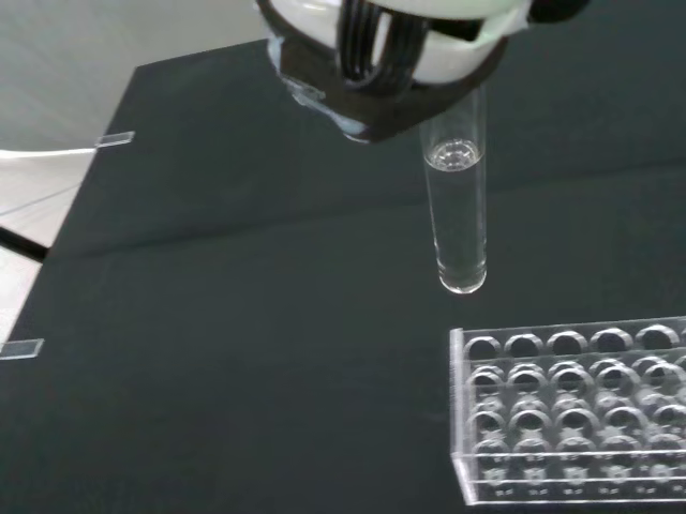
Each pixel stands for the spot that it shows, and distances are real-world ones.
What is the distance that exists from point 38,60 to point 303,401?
0.832m

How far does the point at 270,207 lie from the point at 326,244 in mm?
81

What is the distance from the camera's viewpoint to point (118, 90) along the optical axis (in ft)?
3.502

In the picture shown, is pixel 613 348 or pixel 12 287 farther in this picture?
pixel 12 287

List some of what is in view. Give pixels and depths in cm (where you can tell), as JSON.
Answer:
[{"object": "tube", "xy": [459, 203]}, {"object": "rack", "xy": [572, 412], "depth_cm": 41.9}]

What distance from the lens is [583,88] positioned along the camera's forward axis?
0.626 meters

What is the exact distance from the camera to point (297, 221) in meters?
0.599

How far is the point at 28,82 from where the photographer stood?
1.069 meters

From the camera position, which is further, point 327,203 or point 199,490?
point 327,203

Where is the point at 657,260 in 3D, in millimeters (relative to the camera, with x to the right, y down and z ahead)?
(228, 2, 484)

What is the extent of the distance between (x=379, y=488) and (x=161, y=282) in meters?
0.281

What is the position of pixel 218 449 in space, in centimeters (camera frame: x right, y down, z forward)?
(-9.1, 13.6, 46.7)

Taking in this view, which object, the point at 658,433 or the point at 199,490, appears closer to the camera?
the point at 658,433

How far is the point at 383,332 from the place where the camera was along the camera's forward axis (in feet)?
1.634

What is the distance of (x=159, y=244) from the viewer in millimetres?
621

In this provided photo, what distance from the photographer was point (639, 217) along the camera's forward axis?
0.512 metres

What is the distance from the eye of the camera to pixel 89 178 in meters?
0.720

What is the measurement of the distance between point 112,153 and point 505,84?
433 millimetres
